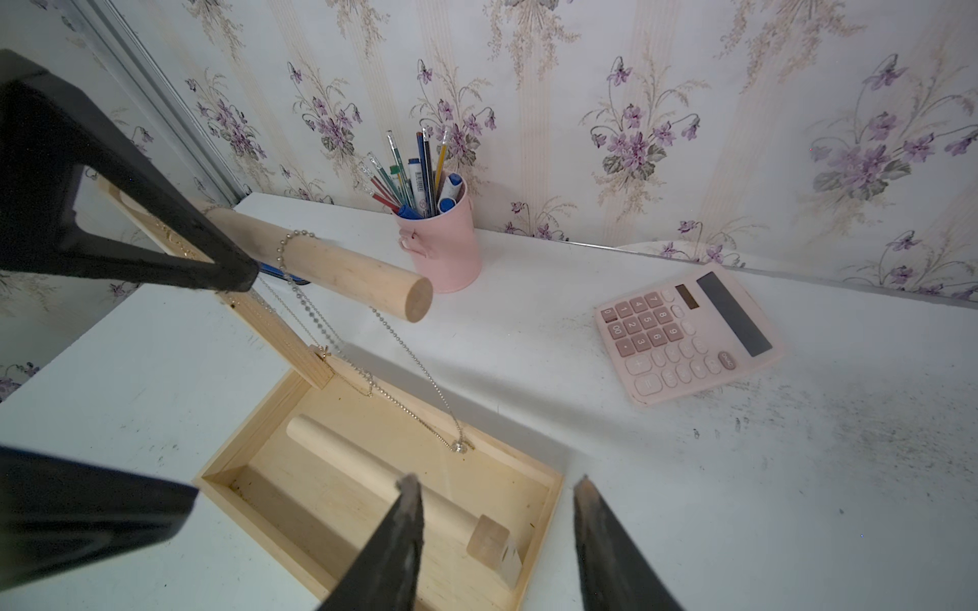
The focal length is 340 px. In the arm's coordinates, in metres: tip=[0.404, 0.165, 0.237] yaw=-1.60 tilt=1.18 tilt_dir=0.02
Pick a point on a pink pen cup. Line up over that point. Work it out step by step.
Pink pen cup: pixel (439, 243)
Spot straight below the gripper: (527, 573)
Gap right in the image ≈ -0.082 m
Gap up in the image ≈ 0.285 m
Image right, in the arm's axes = (cos(yaw), sin(yaw)) = (cos(-1.60), sin(-1.60)) = (-0.029, -1.000)
Image up, in the arm's axes = (-sin(yaw), cos(yaw)) = (1.000, -0.029)
Move = gap right * image right + gap up * image up = -0.082 * (-0.029, -1.000) + 0.285 * (1.000, -0.029) = (0.287, 0.074) m
Target = tip + move = (0.404, 0.165) + (0.287, 0.074) = (0.691, 0.239) m
Length of the move = sqrt(0.287^2 + 0.074^2) = 0.296 m
Lined up to begin with (within 0.02 m)? 0.296 >= 0.02, so no
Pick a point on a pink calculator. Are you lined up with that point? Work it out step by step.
Pink calculator: pixel (687, 334)
Spot straight below the gripper: (527, 573)
Gap right in the image ≈ 0.175 m
Gap up in the image ≈ 0.187 m
Image right, in the arm's axes = (cos(yaw), sin(yaw)) = (cos(-1.60), sin(-1.60)) = (-0.029, -1.000)
Image up, in the arm's axes = (-sin(yaw), cos(yaw)) = (1.000, -0.029)
Move = gap right * image right + gap up * image up = 0.175 * (-0.029, -1.000) + 0.187 * (1.000, -0.029) = (0.182, -0.180) m
Target = tip + move = (0.404, 0.165) + (0.182, -0.180) = (0.586, -0.015) m
Length of the move = sqrt(0.182^2 + (-0.180)^2) = 0.256 m
Lined up (within 0.02 m)? 0.256 >= 0.02, so no
